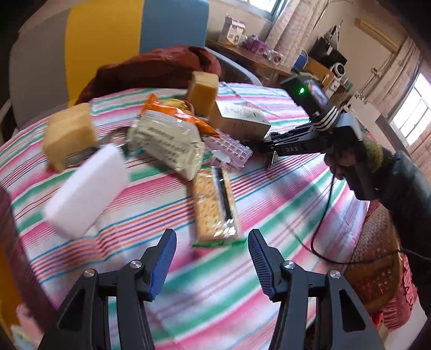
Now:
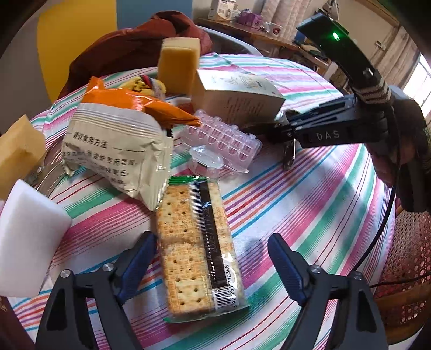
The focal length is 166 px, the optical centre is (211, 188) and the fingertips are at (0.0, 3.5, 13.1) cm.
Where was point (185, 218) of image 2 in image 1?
[210, 185]
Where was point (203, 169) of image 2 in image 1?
[218, 163]
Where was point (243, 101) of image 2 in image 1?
[243, 125]
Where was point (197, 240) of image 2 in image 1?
[216, 197]
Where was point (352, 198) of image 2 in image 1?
[317, 196]
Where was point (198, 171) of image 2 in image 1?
[215, 164]
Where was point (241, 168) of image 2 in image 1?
[240, 164]
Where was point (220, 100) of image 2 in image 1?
[229, 123]
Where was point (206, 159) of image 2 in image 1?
[221, 157]
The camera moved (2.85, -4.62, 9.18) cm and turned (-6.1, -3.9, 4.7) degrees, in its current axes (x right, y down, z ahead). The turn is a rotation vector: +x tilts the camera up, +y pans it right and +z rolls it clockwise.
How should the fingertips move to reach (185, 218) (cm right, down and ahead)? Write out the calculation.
Match in image 1: (210, 185)
Lens distortion: small
Corrected for the turn = (210, 185) rotated by (6.1, 3.9, -4.7) degrees = (220, 167)
Disparity in y = 167 - 218 = -51 px
Pixels from centre = 167 - 188 = -21 px
Depth = (focal length * move down - pixels from centre * move ahead) / disparity = (166 * (-4.62) - (-21) * 9.18) / (-51) = (-766.92 - (-192.78)) / (-51) = -574.14 / (-51) = 11.3 cm
Right of the camera = (x - centre x) * depth / focal length = (185 - 211) * 11.3 / 166 = -1.8 cm
Down from the camera = (y - centre y) * depth / focal length = (218 - 188) * 11.3 / 166 = 2.0 cm
From the fingertips = (right, down, depth) - fingertips = (-1.8, 2.0, 11.3) - (0.0, 3.5, 13.1) = (-1.8, -1.5, -1.8) cm
Between the fingers? maybe
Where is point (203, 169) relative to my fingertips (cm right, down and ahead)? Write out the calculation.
Match in image 1: (218, 163)
Lens distortion: small
Corrected for the turn = (218, 163) rotated by (6.1, 3.9, -4.7) degrees = (227, 143)
Disparity in y = 143 - 169 = -26 px
Pixels from centre = 143 - 188 = -45 px
Depth = (focal length * move down - pixels from centre * move ahead) / disparity = (166 * (-4.62) - (-45) * 9.18) / (-26) = (-766.92 - (-413.1)) / (-26) = -353.82 / (-26) = 13.6 cm
Right of the camera = (x - centre x) * depth / focal length = (203 - 211) * 13.6 / 166 = -0.7 cm
Down from the camera = (y - centre y) * depth / focal length = (169 - 188) * 13.6 / 166 = -1.6 cm
From the fingertips = (right, down, depth) - fingertips = (-0.7, -1.6, 13.6) - (0.0, 3.5, 13.1) = (-0.7, -5.1, 0.5) cm
Between the fingers? no
